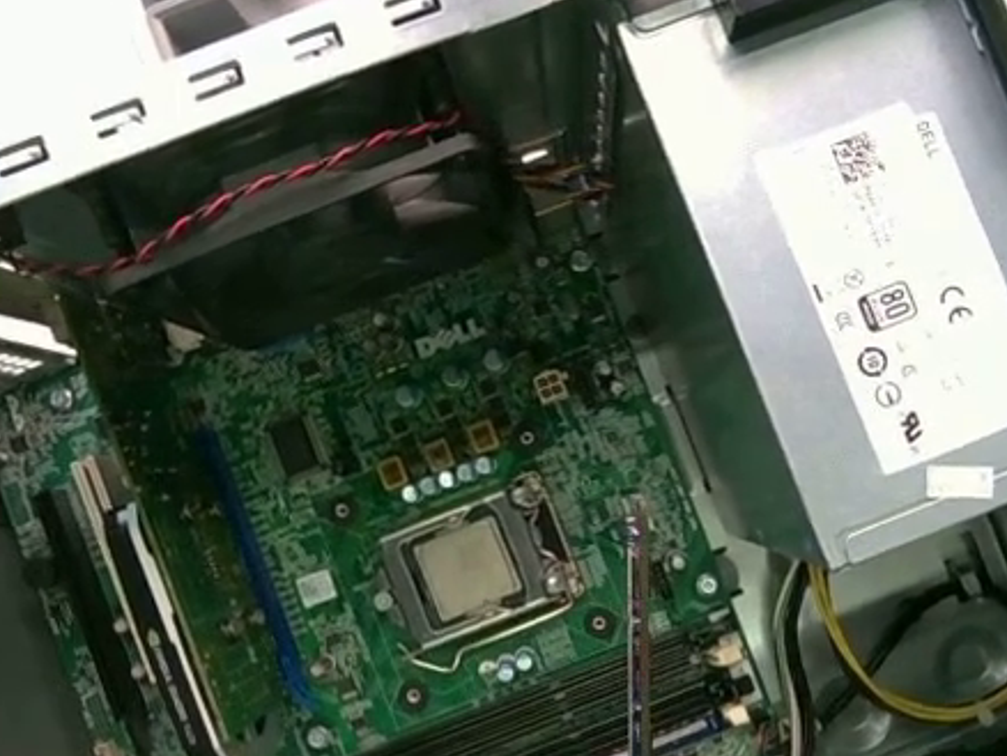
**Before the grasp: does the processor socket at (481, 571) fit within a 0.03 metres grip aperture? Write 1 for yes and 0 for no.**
0

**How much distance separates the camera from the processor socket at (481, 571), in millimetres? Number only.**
339

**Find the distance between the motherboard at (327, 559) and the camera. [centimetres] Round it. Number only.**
34

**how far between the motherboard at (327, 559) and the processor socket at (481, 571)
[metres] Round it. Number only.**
0.06

